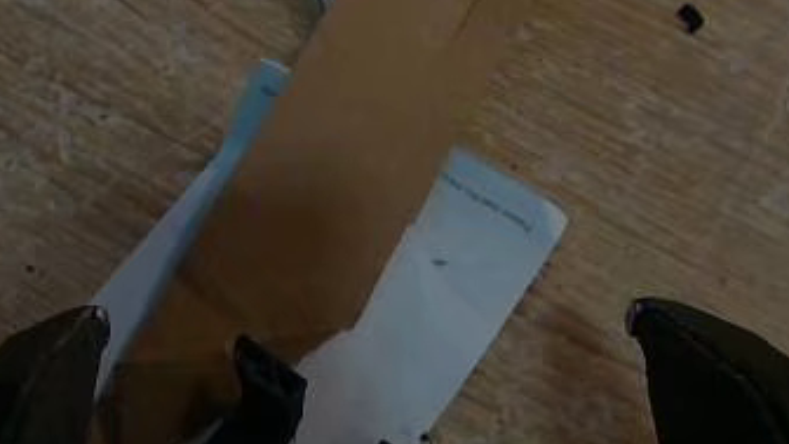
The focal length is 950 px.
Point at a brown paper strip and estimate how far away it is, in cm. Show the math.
Pixel: (346, 139)
Endpoints: (267, 117), (419, 205)
Size in pixels = sqrt((419 - 267)^2 + (205 - 117)^2) = 176 px
Actual size: about 2.6 cm
Distance from the camera = focal length * actual size / size in pixels = 950 * 2.6 / 176 = 14.0 cm
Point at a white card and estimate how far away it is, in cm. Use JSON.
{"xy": [452, 268], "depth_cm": 13.4}
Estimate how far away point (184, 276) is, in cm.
12.8
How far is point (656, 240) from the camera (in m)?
0.137
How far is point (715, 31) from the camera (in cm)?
15.5
